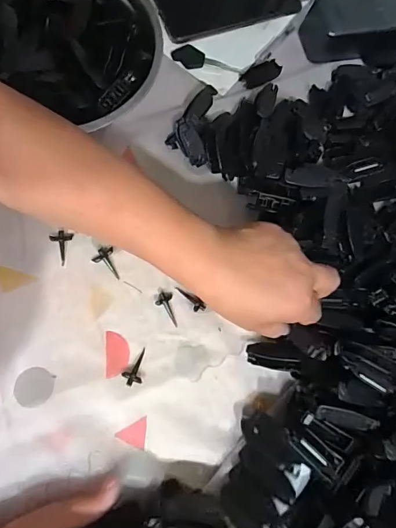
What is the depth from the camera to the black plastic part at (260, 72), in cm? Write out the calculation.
Edges: (241, 83), (280, 65)
Physical span across the line of sight ≈ 4.7 cm
Span in the image = √((280 − 241)² + (83 − 65)²) = 43 px
Focal length ≈ 400 px
Depth = focal length × physical span ÷ span in the image = 400 × 4.7 ÷ 43 = 43.7 cm
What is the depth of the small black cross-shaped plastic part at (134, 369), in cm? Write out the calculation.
Edges: (142, 349), (139, 384)
Physical span across the line of sight ≈ 3.1 cm
Span in the image = √((142 − 139)² + (384 − 349)²) = 35 px
Depth = focal length × physical span ÷ span in the image = 400 × 3.1 ÷ 35 = 35.4 cm
